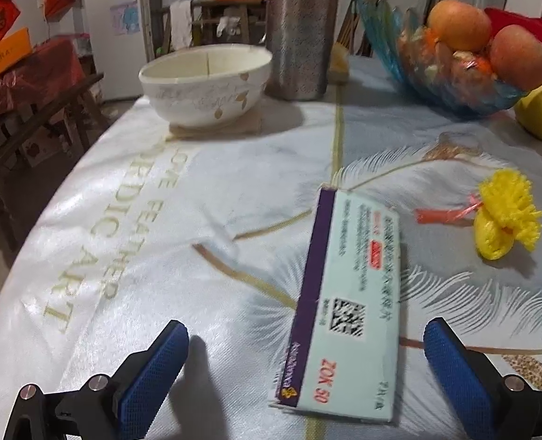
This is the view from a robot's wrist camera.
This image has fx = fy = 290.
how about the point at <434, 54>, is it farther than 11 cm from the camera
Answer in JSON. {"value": true}
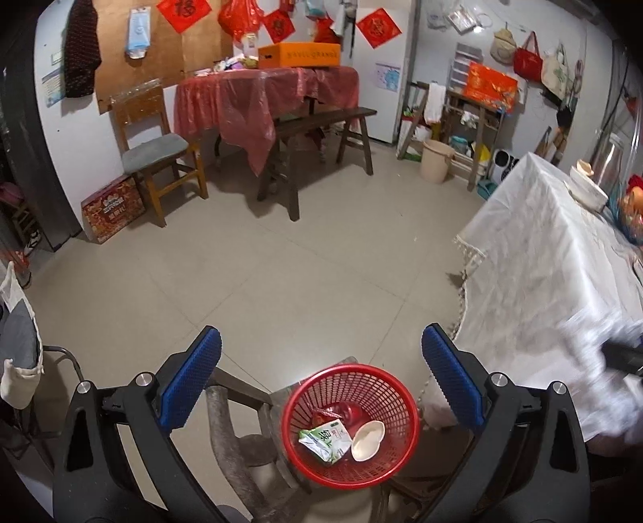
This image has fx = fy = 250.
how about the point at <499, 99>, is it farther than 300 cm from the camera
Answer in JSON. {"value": false}
